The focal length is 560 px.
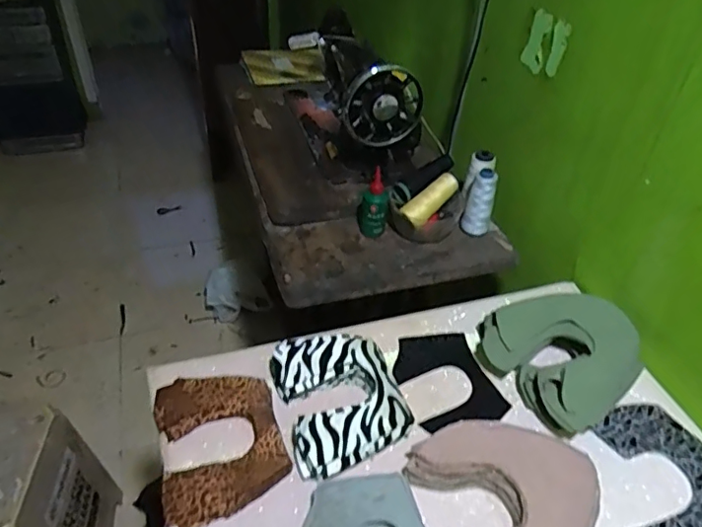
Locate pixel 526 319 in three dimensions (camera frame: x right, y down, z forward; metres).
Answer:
(0.223, 0.071, 0.708)

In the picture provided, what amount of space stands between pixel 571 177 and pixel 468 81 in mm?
278

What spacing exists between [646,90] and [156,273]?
1.572 m

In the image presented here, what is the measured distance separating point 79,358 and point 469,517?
1295mm

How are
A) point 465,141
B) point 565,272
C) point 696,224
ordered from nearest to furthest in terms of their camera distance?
point 696,224 → point 565,272 → point 465,141

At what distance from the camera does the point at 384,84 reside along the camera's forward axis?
0.858 meters

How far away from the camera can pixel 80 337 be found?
5.166 feet

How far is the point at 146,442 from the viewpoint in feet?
4.508

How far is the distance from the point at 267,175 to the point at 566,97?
0.500 metres

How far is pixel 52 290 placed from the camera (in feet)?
5.695

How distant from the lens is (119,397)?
1464 mm

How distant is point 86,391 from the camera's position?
4.884 feet

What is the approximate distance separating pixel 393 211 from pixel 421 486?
16.95 inches

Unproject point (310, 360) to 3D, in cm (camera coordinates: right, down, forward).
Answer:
(-4.9, 11.6, 66.3)

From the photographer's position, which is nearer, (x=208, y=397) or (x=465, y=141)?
(x=208, y=397)

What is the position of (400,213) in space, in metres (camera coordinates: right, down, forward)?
(0.079, -0.079, 0.884)

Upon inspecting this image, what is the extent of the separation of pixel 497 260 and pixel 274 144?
1.551 feet

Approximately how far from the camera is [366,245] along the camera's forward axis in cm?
91.2

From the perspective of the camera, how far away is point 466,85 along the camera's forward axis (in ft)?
3.267

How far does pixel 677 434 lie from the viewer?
2.089 ft

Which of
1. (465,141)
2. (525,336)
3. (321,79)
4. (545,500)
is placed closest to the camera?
(545,500)

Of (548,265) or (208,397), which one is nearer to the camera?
(208,397)

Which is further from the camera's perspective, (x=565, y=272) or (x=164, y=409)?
(x=565, y=272)
